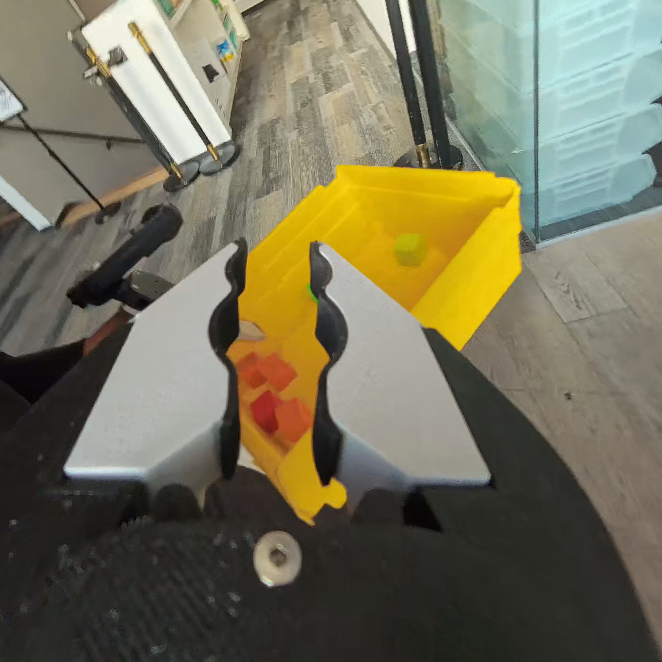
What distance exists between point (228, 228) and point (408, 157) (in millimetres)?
1048

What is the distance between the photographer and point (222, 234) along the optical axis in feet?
7.248

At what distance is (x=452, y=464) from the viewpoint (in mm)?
71

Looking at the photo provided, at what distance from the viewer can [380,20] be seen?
2889 mm

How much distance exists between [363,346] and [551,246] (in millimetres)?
1545

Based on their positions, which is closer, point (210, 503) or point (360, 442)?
point (360, 442)

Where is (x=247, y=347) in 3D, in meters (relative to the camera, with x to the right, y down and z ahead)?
(-0.096, 0.016, 0.451)

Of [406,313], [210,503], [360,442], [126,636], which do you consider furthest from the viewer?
[210,503]

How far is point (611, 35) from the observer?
1.017 metres

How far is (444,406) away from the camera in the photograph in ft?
0.263

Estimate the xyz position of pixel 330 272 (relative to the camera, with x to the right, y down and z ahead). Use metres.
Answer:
(0.000, -0.017, 0.114)

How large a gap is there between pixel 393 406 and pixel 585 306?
139.9 cm

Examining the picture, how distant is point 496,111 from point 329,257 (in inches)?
60.21

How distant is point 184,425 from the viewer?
71mm

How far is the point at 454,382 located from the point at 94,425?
68mm

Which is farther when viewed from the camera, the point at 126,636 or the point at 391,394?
the point at 391,394

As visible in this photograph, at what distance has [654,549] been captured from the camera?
37.63 inches

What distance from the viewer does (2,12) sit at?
2.990 metres

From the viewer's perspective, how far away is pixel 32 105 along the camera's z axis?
3.178 m

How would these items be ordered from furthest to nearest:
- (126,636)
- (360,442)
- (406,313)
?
(406,313)
(360,442)
(126,636)

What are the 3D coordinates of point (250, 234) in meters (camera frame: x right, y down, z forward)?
(-0.440, -0.530, 2.110)

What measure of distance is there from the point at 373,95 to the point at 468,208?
8.437 feet
